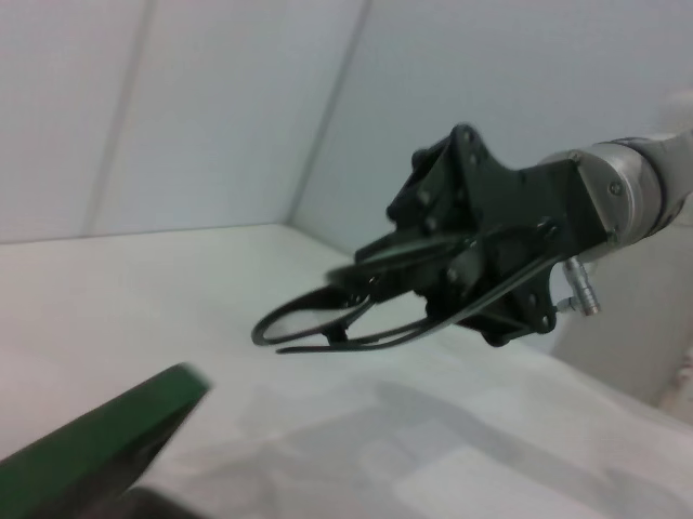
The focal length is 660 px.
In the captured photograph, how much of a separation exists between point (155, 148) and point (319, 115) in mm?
318

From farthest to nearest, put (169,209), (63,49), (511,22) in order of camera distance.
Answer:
1. (511,22)
2. (169,209)
3. (63,49)

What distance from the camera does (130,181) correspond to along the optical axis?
0.588m

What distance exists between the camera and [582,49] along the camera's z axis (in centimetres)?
77.2

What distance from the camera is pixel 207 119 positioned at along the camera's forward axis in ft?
2.133

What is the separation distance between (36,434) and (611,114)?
2.264 feet

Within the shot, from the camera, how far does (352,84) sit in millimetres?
882

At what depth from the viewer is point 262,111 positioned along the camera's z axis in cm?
73.8

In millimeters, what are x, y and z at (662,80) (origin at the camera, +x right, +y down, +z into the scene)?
(361, -204, 746)

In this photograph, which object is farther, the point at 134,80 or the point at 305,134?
the point at 305,134

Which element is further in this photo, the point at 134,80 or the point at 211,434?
the point at 134,80

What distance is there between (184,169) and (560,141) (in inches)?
17.33

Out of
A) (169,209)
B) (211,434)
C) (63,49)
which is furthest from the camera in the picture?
(169,209)

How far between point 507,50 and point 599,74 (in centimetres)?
11.0

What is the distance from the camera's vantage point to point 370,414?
1.552 ft

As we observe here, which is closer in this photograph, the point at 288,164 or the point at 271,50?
the point at 271,50

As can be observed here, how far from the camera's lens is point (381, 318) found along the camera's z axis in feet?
2.268

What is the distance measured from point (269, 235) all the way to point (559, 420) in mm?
405

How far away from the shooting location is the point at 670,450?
65.0cm

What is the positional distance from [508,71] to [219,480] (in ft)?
2.092

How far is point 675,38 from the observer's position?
29.01 inches

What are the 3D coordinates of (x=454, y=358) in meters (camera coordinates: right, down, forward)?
(0.115, 0.096, 0.661)

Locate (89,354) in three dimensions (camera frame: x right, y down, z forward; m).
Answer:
(-0.152, 0.056, 0.405)
